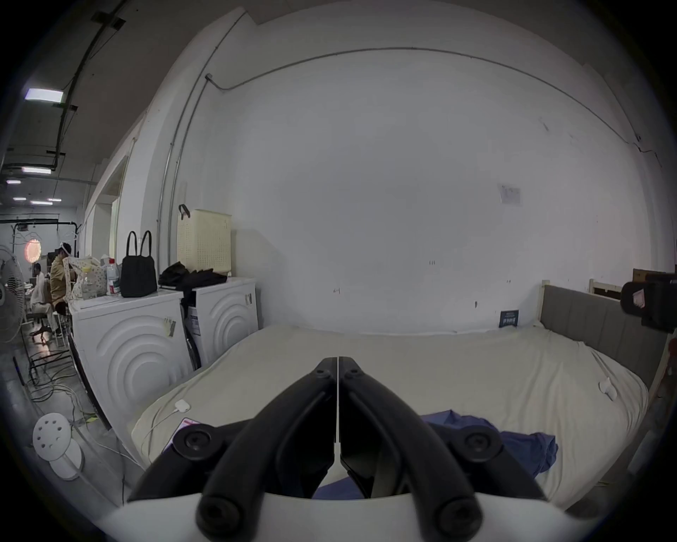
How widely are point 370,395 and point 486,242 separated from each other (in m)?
1.49

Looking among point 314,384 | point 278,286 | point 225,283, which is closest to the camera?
point 314,384

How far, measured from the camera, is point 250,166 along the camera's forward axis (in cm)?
152.3

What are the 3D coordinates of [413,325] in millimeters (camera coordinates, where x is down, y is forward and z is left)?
(368, 1282, -511)

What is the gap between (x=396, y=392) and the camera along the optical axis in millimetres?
615

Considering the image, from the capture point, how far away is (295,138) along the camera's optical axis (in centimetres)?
140.8

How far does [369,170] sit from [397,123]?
481 millimetres

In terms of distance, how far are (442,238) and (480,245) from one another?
294 mm

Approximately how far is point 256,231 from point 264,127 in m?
1.02

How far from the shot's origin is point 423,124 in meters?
1.16

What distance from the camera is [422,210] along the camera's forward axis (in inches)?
48.36

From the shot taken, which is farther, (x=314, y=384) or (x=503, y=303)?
(x=503, y=303)

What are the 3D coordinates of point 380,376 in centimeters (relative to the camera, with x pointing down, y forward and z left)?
(42.9, 73.8, -17.1)

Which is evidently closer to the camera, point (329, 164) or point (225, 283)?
point (225, 283)

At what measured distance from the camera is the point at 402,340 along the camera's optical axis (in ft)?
3.59

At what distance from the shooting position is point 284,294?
4.925ft

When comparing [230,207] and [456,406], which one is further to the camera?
[230,207]

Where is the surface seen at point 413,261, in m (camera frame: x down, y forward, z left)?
(-0.068, 1.265, -0.493)

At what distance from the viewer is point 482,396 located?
0.50 metres

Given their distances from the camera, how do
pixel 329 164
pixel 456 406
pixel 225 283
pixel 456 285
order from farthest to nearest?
pixel 329 164, pixel 456 285, pixel 225 283, pixel 456 406

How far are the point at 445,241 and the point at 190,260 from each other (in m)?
1.71

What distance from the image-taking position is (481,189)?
43.76 inches

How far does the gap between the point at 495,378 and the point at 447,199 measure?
3.658 feet
